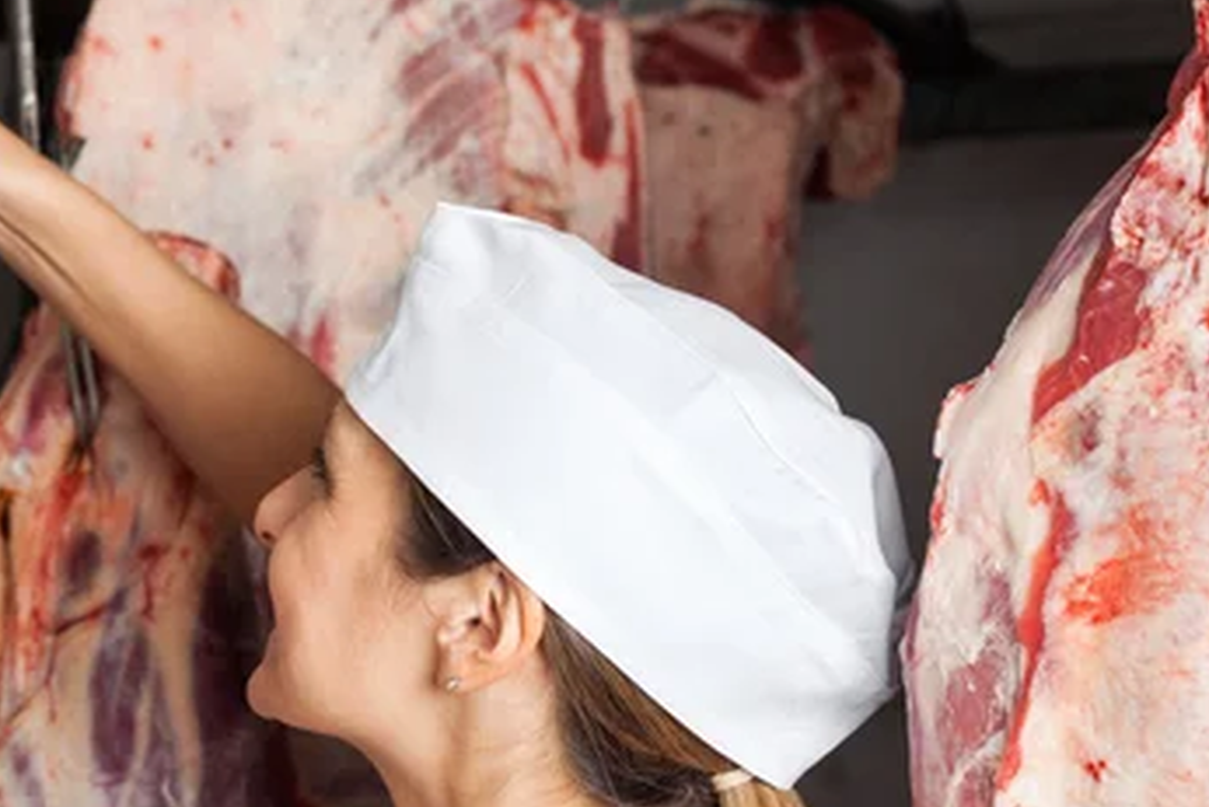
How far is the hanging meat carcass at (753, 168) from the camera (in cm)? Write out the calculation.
Edge pixels: (792, 11), (794, 352)
Actual span ≈ 33.9 cm
Span in the image = √((794 - 792)² + (352 - 11)²) = 341 px
Focal length ≈ 2610 px
Distance from the camera = focal length · actual span / span in the image = 2610 · 33.9 / 341 = 259.5 cm
